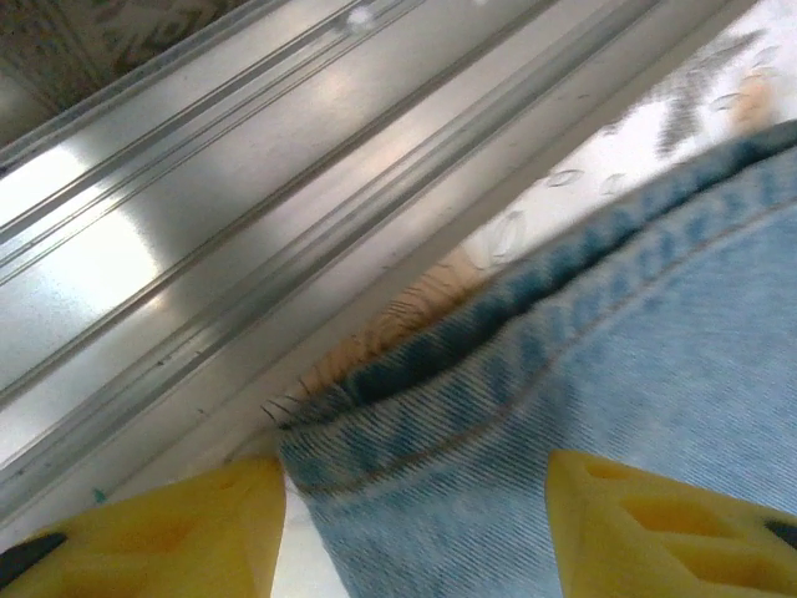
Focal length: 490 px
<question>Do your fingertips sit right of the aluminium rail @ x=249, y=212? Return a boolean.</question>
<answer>true</answer>
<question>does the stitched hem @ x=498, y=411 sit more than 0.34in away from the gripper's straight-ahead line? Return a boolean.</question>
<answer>true</answer>
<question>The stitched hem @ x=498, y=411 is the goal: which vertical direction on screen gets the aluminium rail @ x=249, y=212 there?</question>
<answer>down</answer>
